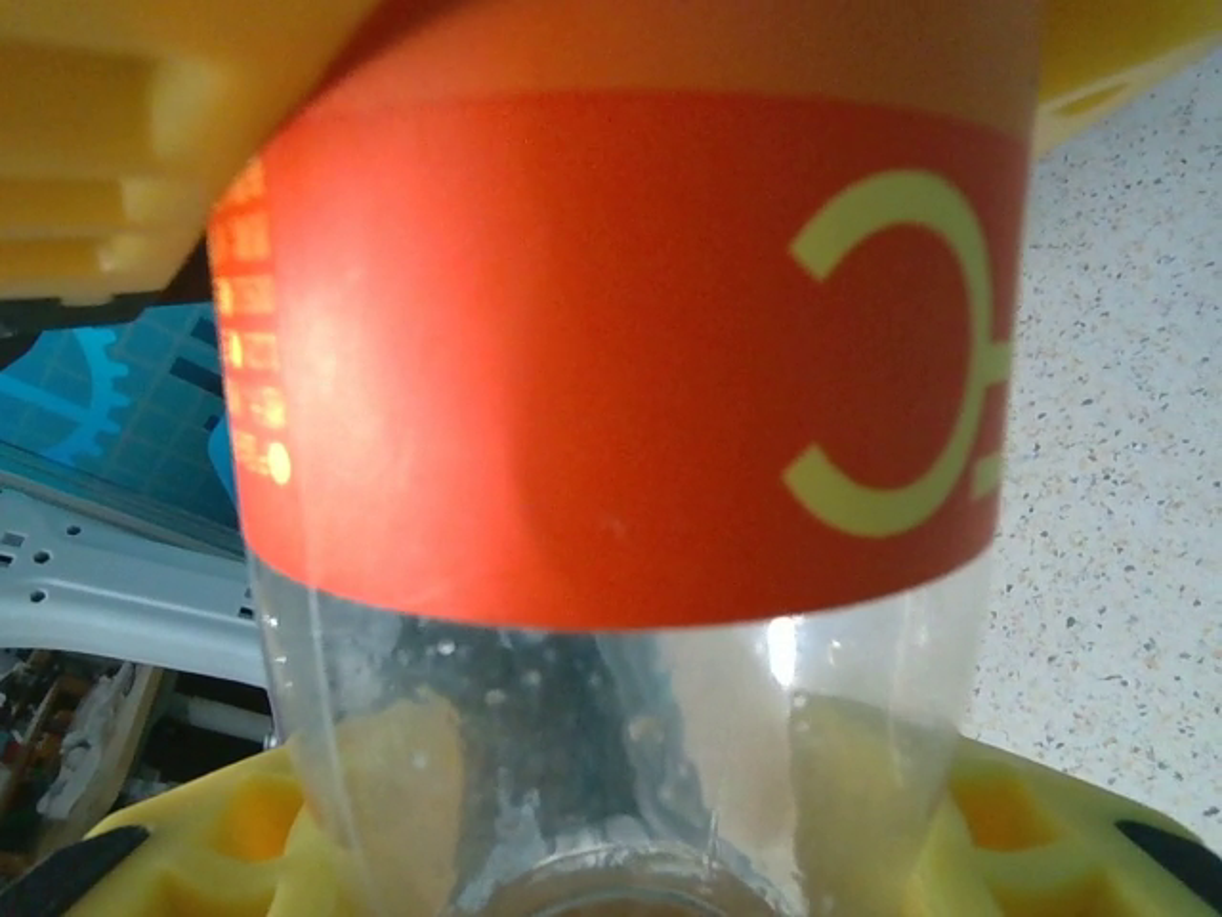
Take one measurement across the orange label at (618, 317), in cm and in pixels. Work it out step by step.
Actual size: about 3.2 cm
Opposite edges: (618, 94), (618, 627)
Size in pixels = 627 - 94 = 533 px
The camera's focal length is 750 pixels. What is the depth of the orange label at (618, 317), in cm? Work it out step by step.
Distance from the camera = focal length * actual size / size in pixels = 750 * 3.2 / 533 = 4.5 cm
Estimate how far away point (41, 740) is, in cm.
161.9
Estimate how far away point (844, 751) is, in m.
0.063
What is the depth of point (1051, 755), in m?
0.268
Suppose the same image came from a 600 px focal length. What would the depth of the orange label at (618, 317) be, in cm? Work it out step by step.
Distance from the camera = focal length * actual size / size in pixels = 600 * 3.2 / 533 = 3.6 cm
